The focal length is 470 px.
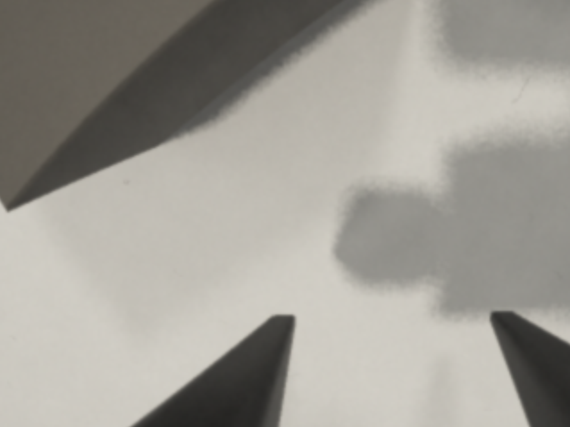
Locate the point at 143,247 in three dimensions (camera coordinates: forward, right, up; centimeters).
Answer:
(17.3, -5.4, -1.4)

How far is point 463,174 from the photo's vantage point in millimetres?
143

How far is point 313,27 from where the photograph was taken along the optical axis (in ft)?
0.450

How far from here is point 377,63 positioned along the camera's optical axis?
0.137 m

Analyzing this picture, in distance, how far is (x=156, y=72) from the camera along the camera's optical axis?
0.079 meters

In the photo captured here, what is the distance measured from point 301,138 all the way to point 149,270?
0.079m

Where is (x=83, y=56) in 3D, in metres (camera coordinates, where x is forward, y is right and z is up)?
(0.073, -0.036, 0.026)

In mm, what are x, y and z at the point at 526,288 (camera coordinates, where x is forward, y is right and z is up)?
(151, 85, -29)

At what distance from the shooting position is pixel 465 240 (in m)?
0.149

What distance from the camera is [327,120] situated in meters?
0.146

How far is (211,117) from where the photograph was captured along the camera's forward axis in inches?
6.00

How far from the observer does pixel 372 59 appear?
13.7 centimetres

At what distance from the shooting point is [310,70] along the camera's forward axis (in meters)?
0.142

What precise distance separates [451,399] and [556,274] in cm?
6.6
